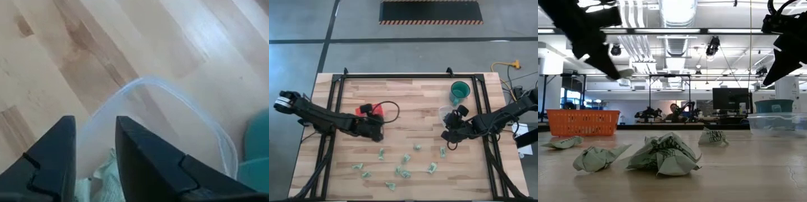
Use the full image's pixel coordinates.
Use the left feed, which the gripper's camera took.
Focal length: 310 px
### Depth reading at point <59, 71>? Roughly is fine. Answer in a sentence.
That's 236 millimetres.

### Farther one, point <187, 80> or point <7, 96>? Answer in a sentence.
The farther one is point <187, 80>.

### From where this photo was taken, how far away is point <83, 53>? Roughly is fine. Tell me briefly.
Approximately 251 millimetres.

